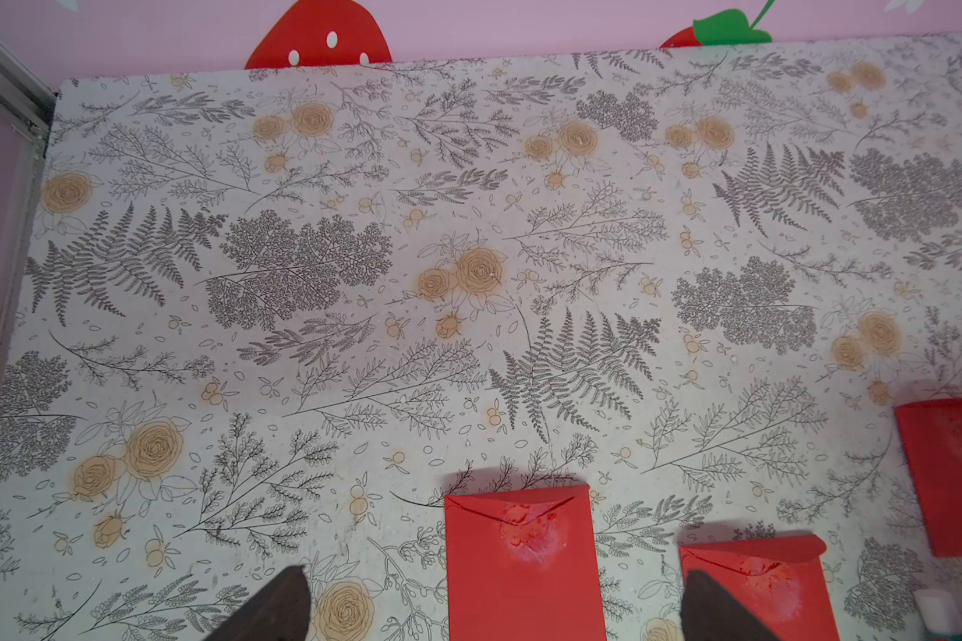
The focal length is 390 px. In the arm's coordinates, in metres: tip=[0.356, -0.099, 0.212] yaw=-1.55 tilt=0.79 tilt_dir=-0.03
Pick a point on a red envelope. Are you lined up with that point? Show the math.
Red envelope: pixel (520, 548)
Spot straight below the gripper: (490, 529)
Error right in the picture ~ 0.022 m
Error up in the picture ~ -0.012 m
Picture right, in the arm's axes = (cos(yaw), sin(yaw)) = (cos(-1.55), sin(-1.55)) = (0.021, -1.000)
Picture up, in the arm's axes = (-sin(yaw), cos(yaw)) = (1.000, 0.021)
Move = error right * picture right + error up * picture up = 0.022 * (0.021, -1.000) + (-0.012) * (1.000, 0.021) = (-0.012, -0.022) m
New position = tip + move = (0.356, -0.099) + (-0.012, -0.022) = (0.344, -0.121) m
Length of the move = sqrt((-0.012)**2 + (-0.022)**2) = 0.025 m
Lined up (within 0.02 m)? 0.025 >= 0.02, so no
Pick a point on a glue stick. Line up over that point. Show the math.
Glue stick: pixel (936, 604)
Spot straight below the gripper: (490, 529)
Error right in the picture ~ 0.316 m
Error up in the picture ~ -0.047 m
Picture right, in the arm's axes = (cos(yaw), sin(yaw)) = (cos(-1.55), sin(-1.55)) = (0.021, -1.000)
Picture up, in the arm's axes = (-sin(yaw), cos(yaw)) = (1.000, 0.021)
Move = error right * picture right + error up * picture up = 0.316 * (0.021, -1.000) + (-0.047) * (1.000, 0.021) = (-0.040, -0.317) m
New position = tip + move = (0.356, -0.099) + (-0.040, -0.317) = (0.316, -0.416) m
Length of the move = sqrt((-0.040)**2 + (-0.317)**2) = 0.320 m
Lined up to begin with (within 0.02 m)? 0.320 >= 0.02, so no
